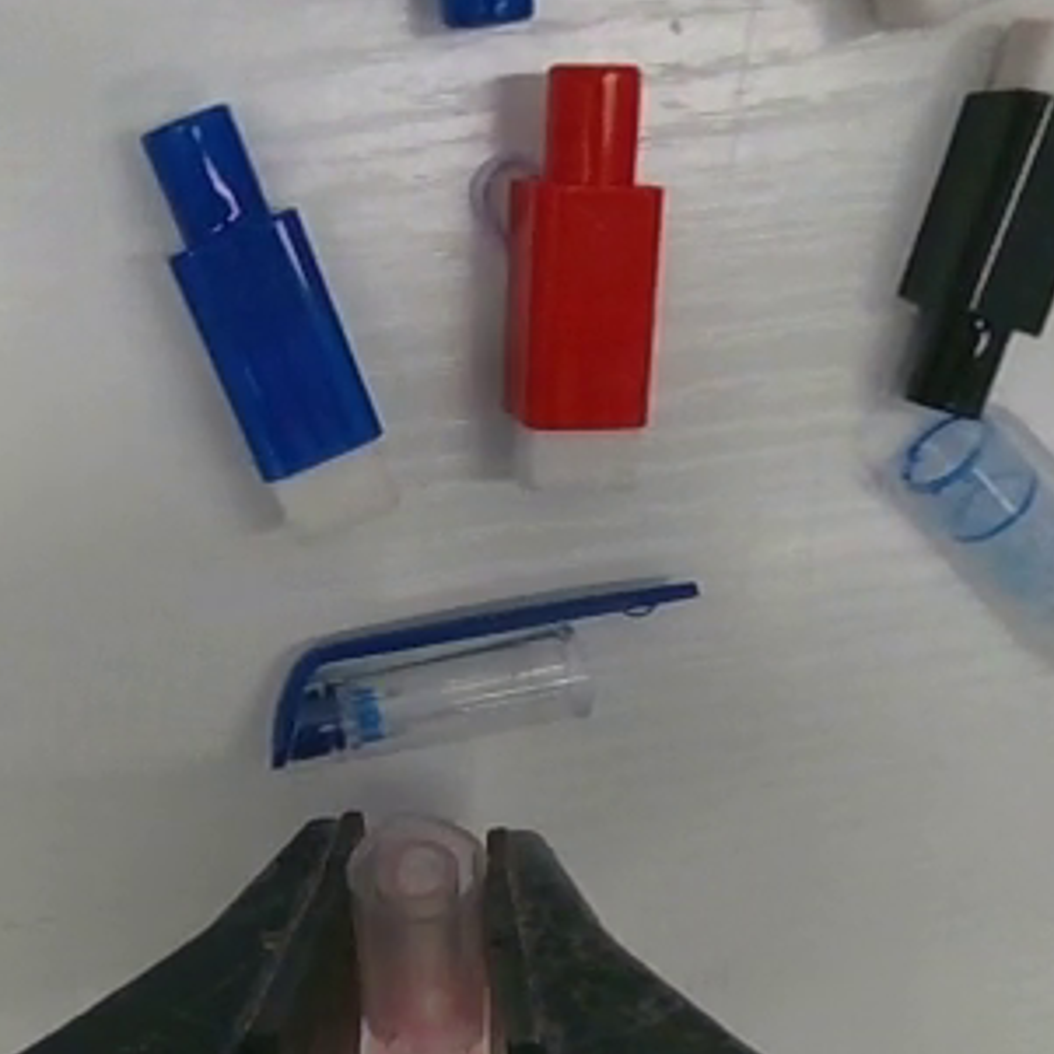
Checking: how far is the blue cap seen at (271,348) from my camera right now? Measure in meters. 0.127 m.
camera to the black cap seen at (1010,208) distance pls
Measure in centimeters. 14.1 cm.
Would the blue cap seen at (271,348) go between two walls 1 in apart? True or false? True.
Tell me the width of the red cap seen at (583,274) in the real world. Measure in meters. 0.014 m.
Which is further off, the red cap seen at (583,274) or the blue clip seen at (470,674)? The blue clip.
